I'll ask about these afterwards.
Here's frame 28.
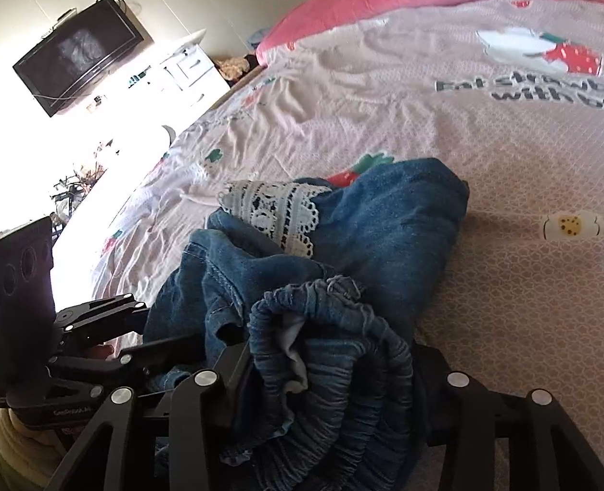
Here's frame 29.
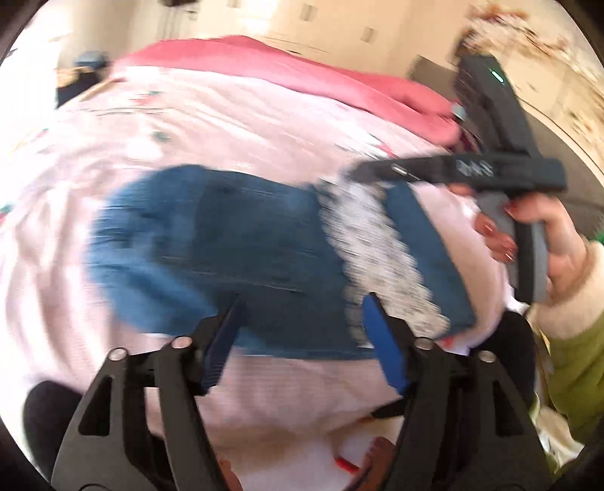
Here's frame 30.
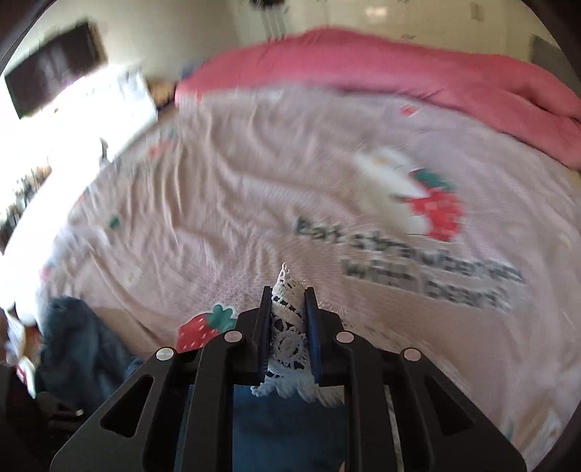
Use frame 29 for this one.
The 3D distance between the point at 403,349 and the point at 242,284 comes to 0.11 metres.
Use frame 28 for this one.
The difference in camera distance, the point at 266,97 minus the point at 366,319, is 0.44 metres.
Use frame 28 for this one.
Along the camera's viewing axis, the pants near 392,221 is 0.12 metres out.
